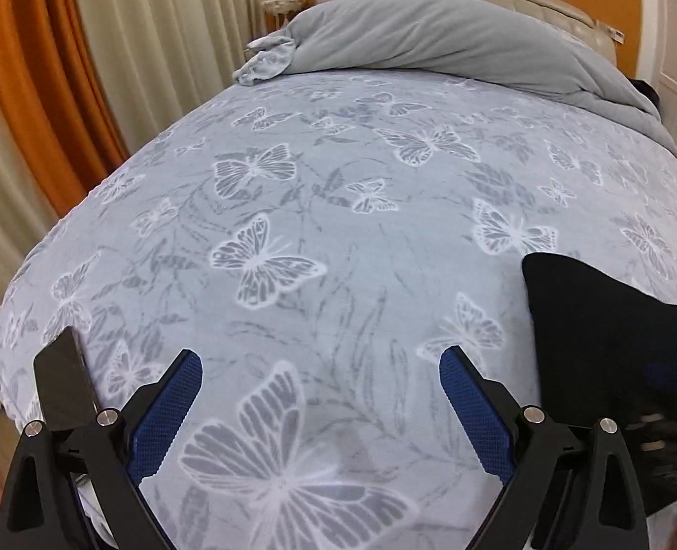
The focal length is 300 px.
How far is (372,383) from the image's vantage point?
7.98 inches

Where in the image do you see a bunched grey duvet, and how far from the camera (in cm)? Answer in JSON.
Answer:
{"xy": [444, 35], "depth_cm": 60.1}

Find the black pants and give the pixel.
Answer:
[607,342]

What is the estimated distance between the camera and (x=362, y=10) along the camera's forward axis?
0.61 meters

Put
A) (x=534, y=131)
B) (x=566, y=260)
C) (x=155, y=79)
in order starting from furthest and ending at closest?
(x=155, y=79) → (x=534, y=131) → (x=566, y=260)

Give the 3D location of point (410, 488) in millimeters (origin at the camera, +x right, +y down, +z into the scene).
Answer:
(47, 133, 153)

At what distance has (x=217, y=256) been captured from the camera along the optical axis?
0.943ft

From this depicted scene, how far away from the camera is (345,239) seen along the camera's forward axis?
29.2 centimetres

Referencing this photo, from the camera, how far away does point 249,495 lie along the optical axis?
152mm

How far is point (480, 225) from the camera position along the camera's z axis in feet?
0.98

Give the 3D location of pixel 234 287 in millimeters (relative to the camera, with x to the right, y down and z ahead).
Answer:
(-93, 11, 262)

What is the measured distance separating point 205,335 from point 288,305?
0.245 ft

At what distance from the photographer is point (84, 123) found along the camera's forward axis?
72.6cm

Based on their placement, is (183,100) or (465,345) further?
(183,100)

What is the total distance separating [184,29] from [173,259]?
5.061 feet

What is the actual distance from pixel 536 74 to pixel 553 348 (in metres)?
0.88

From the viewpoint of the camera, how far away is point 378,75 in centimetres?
70.3

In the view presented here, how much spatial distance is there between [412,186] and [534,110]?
0.56m

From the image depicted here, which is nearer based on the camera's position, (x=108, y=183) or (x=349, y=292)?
(x=349, y=292)

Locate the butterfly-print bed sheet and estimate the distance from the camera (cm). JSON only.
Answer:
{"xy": [320, 234], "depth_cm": 30.0}
